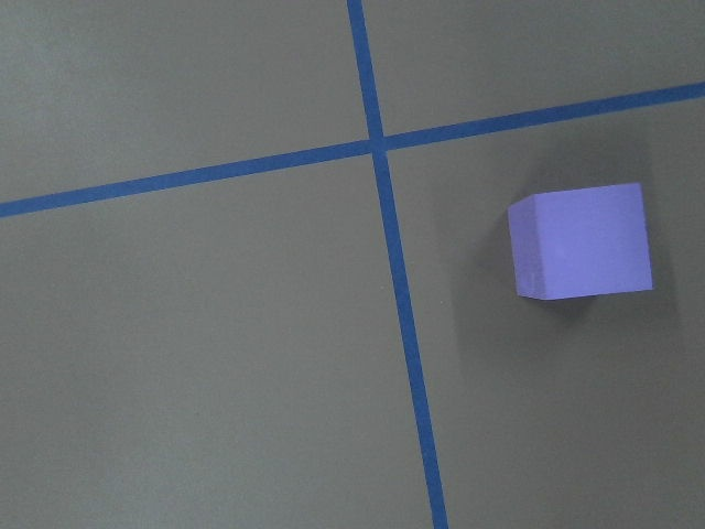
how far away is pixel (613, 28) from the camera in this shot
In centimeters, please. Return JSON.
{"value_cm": 35.0}
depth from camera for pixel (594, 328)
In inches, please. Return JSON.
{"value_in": 13.9}
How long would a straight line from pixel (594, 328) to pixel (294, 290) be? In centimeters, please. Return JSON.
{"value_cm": 20.9}
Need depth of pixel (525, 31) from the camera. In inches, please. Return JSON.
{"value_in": 13.8}
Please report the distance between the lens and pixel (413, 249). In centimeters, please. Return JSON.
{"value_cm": 35.6}
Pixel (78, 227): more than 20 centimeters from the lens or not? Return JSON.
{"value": true}
